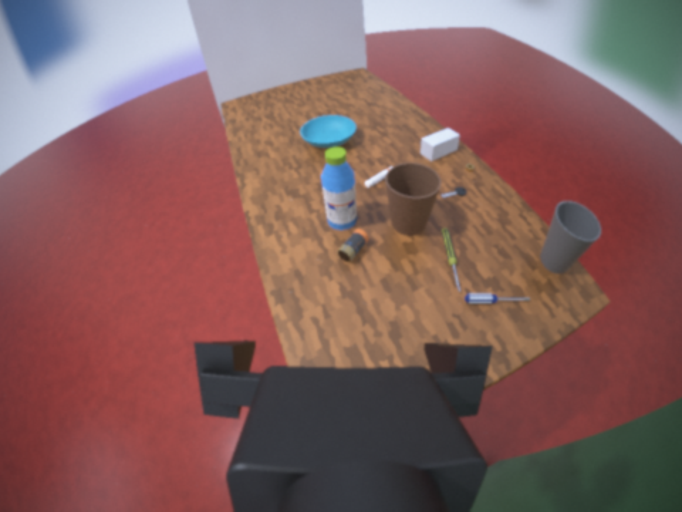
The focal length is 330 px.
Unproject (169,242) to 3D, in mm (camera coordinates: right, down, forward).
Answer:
(-1025, -81, 1802)

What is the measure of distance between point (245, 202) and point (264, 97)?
0.498 m

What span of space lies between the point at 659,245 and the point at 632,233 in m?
0.261

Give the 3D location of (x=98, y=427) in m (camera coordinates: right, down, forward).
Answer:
(-1.133, 0.809, 1.114)

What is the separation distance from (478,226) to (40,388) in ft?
7.196

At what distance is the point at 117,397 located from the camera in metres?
1.215

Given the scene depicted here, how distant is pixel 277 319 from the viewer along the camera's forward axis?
0.459 meters

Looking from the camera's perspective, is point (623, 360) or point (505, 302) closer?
point (505, 302)

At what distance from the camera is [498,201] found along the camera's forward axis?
22.62 inches

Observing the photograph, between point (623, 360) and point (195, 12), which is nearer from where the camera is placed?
point (195, 12)

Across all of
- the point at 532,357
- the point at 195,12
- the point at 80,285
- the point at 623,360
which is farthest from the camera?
the point at 80,285

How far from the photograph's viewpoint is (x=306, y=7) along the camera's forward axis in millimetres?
806

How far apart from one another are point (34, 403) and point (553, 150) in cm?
388.7

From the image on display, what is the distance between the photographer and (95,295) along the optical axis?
159.4 centimetres

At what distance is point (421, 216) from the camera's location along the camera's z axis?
49.4 cm

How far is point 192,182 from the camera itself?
2148mm

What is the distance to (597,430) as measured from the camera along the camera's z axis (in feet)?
3.177
